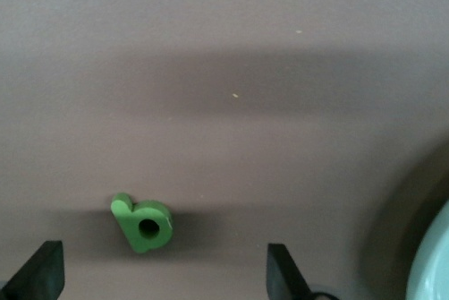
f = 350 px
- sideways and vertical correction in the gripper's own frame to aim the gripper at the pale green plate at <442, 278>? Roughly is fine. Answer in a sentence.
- To line the gripper up with the pale green plate at <442, 278> in its own frame, it should move 14cm right and 2cm down.
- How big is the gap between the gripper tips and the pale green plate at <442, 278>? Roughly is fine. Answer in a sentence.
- Right now, the pale green plate at <442, 278> is 14cm from the gripper tips.
